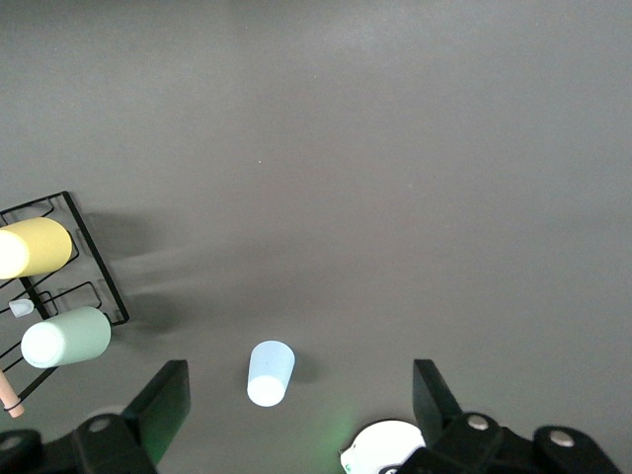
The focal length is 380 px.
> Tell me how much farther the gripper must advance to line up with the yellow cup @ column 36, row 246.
11.8 inches
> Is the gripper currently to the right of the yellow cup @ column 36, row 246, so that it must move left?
yes
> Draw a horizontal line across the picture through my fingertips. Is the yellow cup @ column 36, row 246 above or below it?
above
